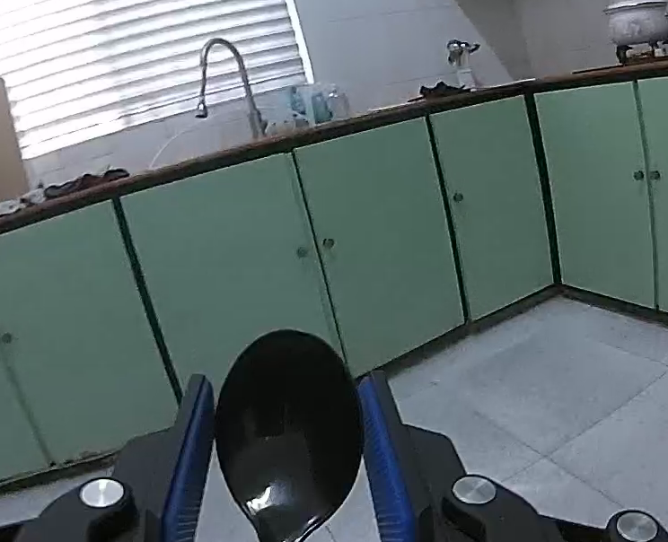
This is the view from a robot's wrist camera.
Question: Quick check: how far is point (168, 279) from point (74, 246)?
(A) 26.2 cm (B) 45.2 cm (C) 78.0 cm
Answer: A

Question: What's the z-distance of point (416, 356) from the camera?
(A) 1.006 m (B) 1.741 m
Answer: B

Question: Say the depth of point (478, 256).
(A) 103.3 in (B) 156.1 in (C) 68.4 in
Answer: C

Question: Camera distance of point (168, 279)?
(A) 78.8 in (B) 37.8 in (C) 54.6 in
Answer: C

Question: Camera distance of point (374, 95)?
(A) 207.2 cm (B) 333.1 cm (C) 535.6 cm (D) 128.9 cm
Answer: A

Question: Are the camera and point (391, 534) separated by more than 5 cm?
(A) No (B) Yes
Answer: B

